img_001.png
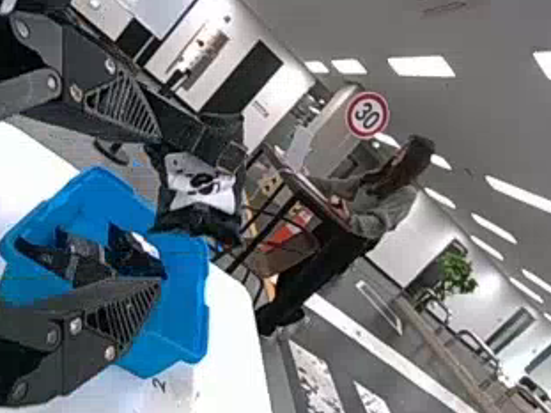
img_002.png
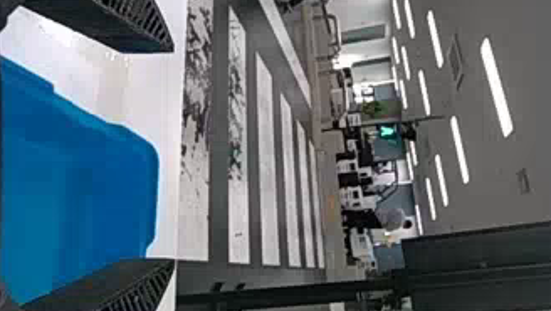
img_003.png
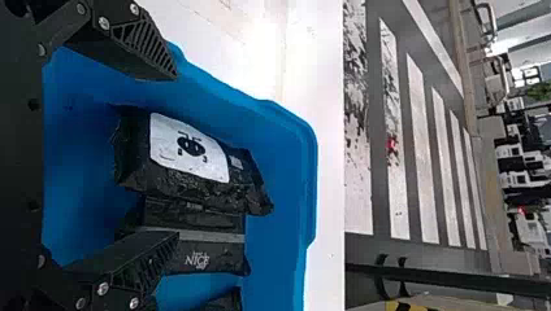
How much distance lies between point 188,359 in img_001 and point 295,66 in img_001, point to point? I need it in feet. 24.7 feet.
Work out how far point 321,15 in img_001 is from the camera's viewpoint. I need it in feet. 17.0 feet.
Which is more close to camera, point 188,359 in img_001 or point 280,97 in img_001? Point 188,359 in img_001.
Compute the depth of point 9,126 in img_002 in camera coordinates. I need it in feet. 1.2 feet.
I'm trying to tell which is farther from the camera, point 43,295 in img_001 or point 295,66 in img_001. Point 295,66 in img_001.
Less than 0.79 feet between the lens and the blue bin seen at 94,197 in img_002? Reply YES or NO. NO.
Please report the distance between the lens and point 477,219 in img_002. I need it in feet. 19.1 feet.
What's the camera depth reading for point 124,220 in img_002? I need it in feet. 1.4 feet.
